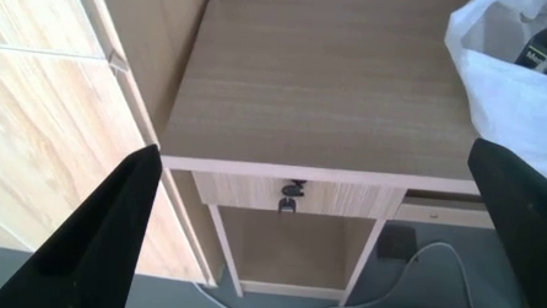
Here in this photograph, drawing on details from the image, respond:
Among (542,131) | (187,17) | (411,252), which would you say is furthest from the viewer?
(411,252)

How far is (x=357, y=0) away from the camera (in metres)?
0.69

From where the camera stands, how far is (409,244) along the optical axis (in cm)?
118.1

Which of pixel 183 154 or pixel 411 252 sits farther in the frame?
pixel 411 252

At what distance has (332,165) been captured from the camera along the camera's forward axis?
19.32 inches

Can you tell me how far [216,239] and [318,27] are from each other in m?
0.59

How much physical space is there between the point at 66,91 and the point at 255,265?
67.7 cm

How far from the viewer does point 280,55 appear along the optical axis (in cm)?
60.7

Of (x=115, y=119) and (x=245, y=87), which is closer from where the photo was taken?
(x=115, y=119)

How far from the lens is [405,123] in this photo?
0.53m

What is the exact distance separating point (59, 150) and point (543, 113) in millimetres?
631

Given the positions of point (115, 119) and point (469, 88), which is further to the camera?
point (115, 119)

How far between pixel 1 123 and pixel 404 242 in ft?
3.35

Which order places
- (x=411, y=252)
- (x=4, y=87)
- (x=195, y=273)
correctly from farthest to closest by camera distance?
(x=411, y=252)
(x=195, y=273)
(x=4, y=87)

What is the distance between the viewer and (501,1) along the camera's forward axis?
60.0 centimetres

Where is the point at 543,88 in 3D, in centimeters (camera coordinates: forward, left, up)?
(42.8, -28.1, 6.7)

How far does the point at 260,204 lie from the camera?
23.30 inches

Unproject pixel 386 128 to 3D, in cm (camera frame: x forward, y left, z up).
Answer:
(52.6, -14.4, 3.2)

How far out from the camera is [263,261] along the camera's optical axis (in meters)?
1.03

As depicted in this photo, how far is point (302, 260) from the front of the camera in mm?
1040

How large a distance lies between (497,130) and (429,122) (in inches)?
3.49

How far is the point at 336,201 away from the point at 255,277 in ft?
1.69

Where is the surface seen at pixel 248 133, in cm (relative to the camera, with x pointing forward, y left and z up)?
(52.0, 3.3, 2.5)
